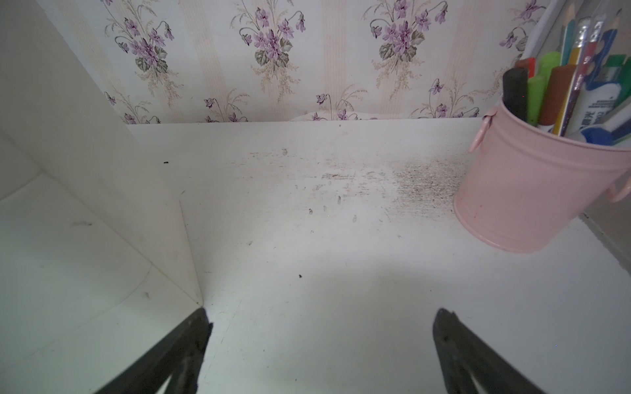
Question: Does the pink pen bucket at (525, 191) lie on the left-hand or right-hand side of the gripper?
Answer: right

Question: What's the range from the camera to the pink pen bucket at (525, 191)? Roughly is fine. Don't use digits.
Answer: one hundred ninety millimetres

